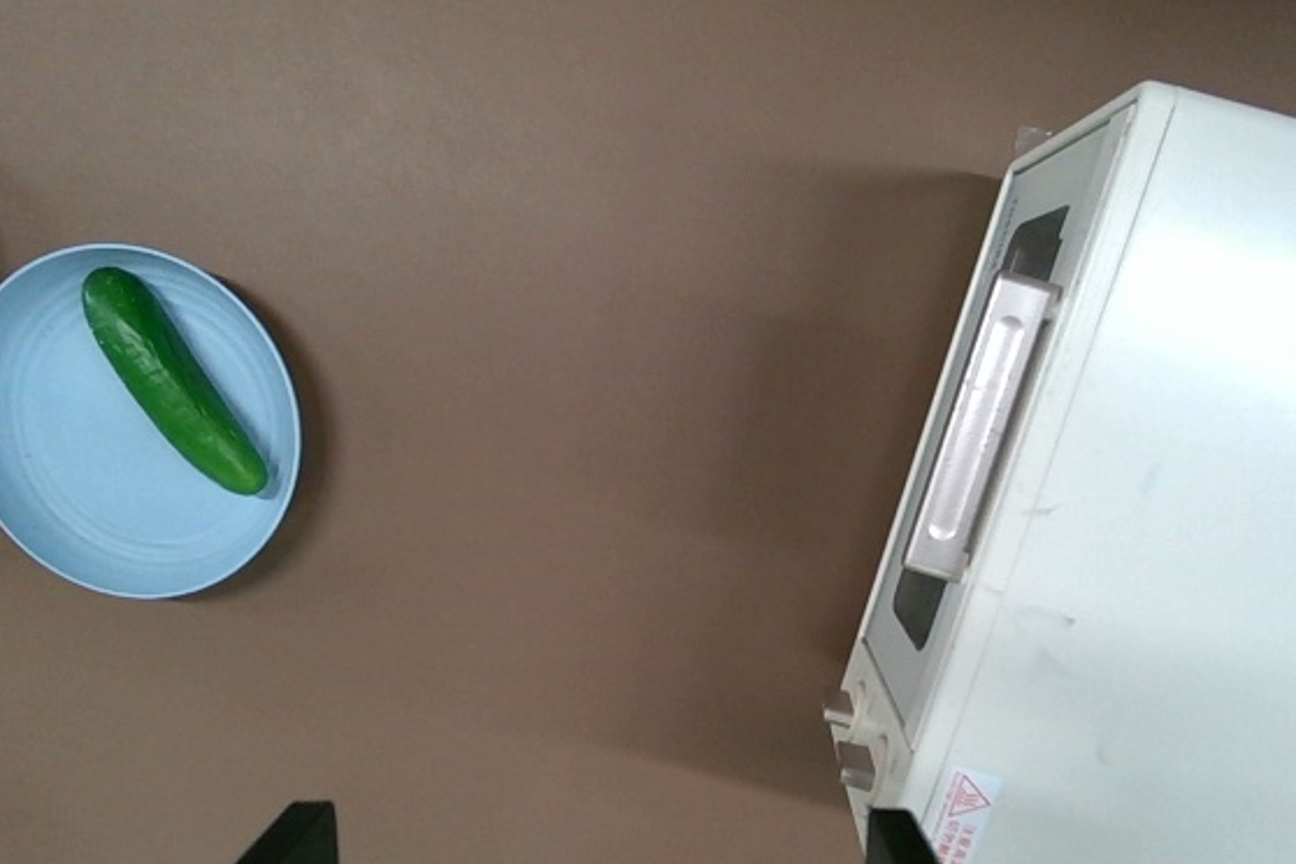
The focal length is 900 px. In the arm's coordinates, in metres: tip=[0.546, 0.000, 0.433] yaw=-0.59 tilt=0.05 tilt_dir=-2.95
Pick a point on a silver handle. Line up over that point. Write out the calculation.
Silver handle: at (1018, 307)
Where the gripper would land: (687, 472)
Gap right in the picture ≈ 0.147 m
Gap up in the picture ≈ 0.093 m
Picture right, in the arm's axes = (cos(yaw), sin(yaw)) = (cos(-0.59), sin(-0.59)) = (0.831, -0.556)
Picture up, in the arm's axes = (-sin(yaw), cos(yaw)) = (0.556, 0.831)
Move = gap right × picture right + gap up × picture up = 0.147 × (0.831, -0.556) + 0.093 × (0.556, 0.831) = (0.174, -0.004) m
Goal = tip + move = (0.546, 0.000) + (0.174, -0.004) = (0.720, -0.004) m
Distance to move = √(0.174² + (-0.004)²) = 0.174 m
Lined up before the move (within 0.02 m)? 0.174 ≥ 0.02, so no
